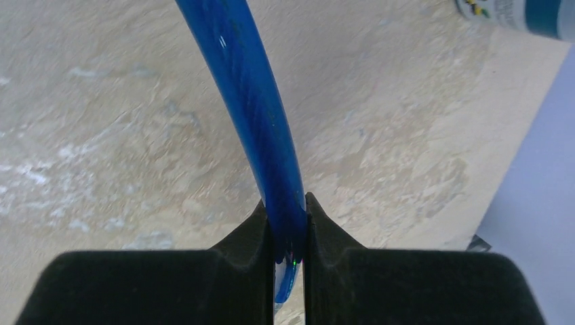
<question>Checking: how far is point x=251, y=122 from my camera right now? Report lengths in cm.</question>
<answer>6.4 cm.</answer>
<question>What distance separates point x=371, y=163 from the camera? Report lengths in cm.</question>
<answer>20.9 cm.</answer>
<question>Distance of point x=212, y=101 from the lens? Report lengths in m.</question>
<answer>0.131 m.</answer>
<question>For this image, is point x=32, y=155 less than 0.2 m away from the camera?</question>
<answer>Yes.</answer>
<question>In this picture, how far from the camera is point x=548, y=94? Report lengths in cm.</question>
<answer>27.7 cm.</answer>
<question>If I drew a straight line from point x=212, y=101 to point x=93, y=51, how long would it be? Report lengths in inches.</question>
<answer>1.8 in.</answer>
